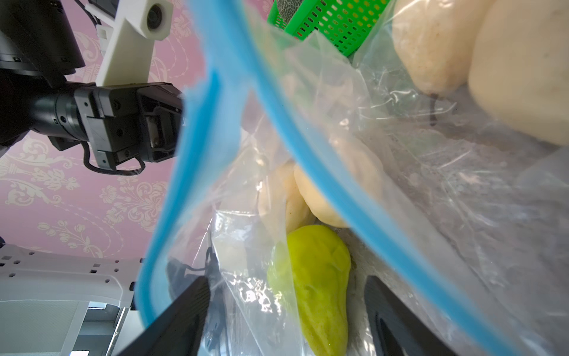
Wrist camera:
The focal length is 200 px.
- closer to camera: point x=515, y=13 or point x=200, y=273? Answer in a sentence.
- The nearer to the camera, of point x=515, y=13 and point x=200, y=273, is point x=515, y=13.
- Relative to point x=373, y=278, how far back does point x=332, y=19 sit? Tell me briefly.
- Relative to point x=373, y=278, point x=332, y=19 is further back by 5.2 inches.
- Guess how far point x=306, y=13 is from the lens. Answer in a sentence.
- The distance from the camera to point x=306, y=13 comes out to 8.3 inches.
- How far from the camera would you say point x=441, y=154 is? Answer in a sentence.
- Seen from the camera, point x=441, y=154 lies at a depth of 5.6 inches.
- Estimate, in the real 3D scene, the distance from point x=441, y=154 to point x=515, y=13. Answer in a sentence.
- In the real scene, point x=441, y=154 and point x=515, y=13 are separated by 3.4 inches, point to point.
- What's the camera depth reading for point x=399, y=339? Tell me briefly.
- Measured from the camera, point x=399, y=339 is 2.7 inches away.
